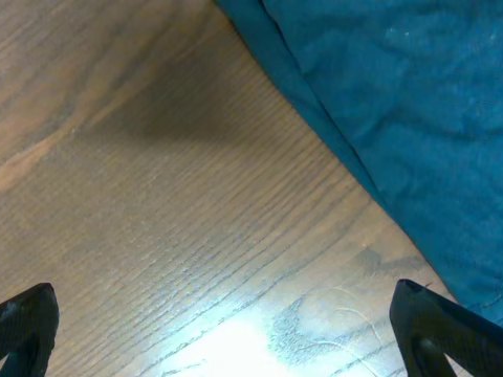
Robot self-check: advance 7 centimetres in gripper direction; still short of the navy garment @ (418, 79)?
yep
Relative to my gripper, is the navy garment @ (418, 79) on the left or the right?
right
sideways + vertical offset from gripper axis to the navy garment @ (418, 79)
right by 13.3 centimetres, up by 4.3 centimetres
